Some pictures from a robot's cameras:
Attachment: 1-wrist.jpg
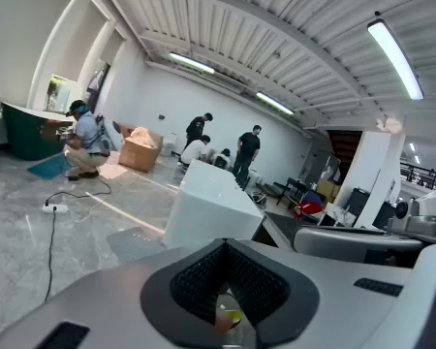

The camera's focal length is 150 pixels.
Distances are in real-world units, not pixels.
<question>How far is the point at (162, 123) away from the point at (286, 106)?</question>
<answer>around 402 cm</answer>
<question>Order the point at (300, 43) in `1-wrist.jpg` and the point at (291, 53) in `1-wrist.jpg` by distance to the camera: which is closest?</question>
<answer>the point at (300, 43) in `1-wrist.jpg`</answer>
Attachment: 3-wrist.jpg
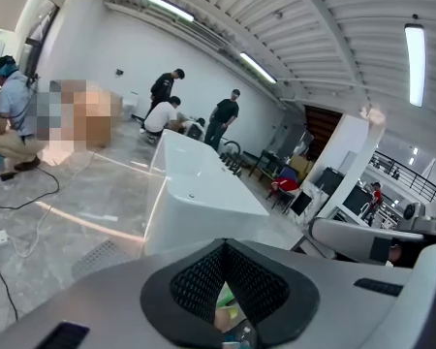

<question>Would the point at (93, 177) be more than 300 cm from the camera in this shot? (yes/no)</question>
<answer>no</answer>
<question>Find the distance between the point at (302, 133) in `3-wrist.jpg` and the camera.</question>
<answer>around 361 cm</answer>
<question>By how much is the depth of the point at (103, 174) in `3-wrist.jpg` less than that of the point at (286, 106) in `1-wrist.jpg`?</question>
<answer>247 cm</answer>
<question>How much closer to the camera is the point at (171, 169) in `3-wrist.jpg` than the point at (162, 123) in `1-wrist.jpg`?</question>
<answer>367 cm</answer>
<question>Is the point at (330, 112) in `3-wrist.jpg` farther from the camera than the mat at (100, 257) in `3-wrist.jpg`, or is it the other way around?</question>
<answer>the point at (330, 112) in `3-wrist.jpg`</answer>
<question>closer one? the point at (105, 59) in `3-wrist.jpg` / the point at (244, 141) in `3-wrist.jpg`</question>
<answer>the point at (105, 59) in `3-wrist.jpg`</answer>
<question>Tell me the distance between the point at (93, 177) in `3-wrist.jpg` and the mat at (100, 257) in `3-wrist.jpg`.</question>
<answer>around 88 cm</answer>
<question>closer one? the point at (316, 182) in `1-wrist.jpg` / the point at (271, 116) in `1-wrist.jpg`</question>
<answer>the point at (316, 182) in `1-wrist.jpg`</answer>
